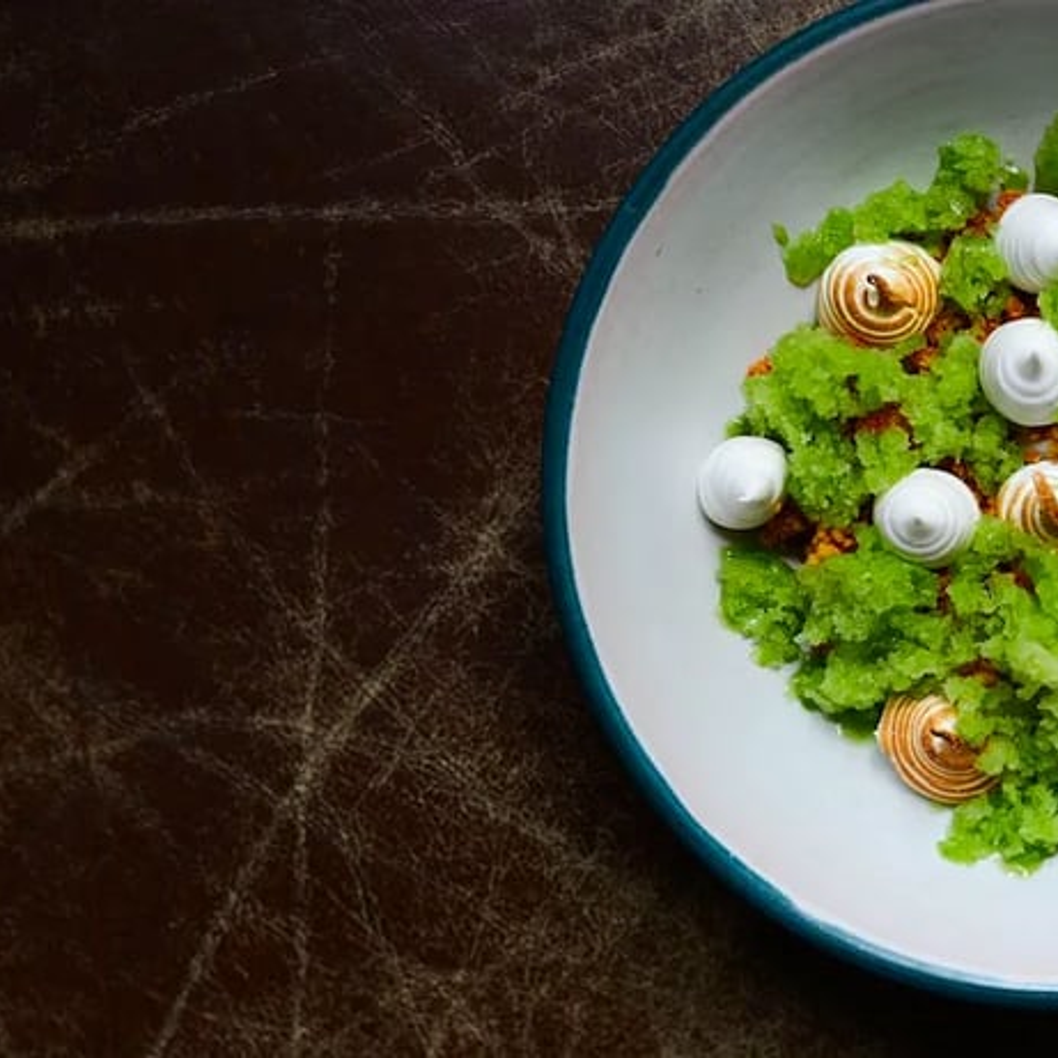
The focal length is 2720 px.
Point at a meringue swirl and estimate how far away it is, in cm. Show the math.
Pixel: (880, 292)
Endpoints: (818, 306), (937, 278)
Size in the image = √((937 - 818)² + (306 - 278)²) = 122 px
Actual size ≈ 2.6 cm
Distance from the camera = focal length · actual size / size in the image = 2720 · 2.6 / 122 = 58.0 cm
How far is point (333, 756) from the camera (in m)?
0.618
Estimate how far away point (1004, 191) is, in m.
0.588
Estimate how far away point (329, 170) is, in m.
0.623
